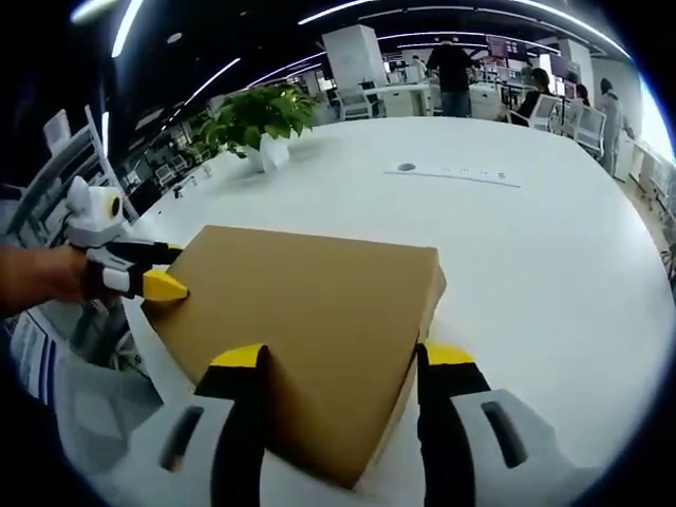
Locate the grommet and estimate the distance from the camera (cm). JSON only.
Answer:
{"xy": [408, 167], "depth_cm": 45.1}

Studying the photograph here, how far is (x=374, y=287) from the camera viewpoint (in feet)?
0.422

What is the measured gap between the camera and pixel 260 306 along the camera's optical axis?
141 mm

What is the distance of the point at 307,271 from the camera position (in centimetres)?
15.3

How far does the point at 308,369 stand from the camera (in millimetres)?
102

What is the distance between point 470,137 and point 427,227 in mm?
475

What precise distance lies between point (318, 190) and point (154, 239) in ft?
2.147

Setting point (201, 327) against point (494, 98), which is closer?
point (201, 327)

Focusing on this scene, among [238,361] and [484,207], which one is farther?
[484,207]

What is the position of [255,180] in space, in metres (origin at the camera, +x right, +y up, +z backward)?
(-0.272, 0.227, -0.665)

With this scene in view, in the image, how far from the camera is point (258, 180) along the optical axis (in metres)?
0.650

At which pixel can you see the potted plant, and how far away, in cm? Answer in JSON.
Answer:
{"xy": [258, 121], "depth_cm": 53.7}

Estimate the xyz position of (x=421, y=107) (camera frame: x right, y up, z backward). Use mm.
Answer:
(1221, 2093, -2615)

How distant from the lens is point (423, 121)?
2.412ft

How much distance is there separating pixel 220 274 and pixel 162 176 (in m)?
6.647

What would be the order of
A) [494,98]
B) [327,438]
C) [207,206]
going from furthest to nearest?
1. [494,98]
2. [207,206]
3. [327,438]

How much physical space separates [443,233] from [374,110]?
3266 millimetres

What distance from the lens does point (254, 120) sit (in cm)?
53.1

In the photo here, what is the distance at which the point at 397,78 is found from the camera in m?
4.035
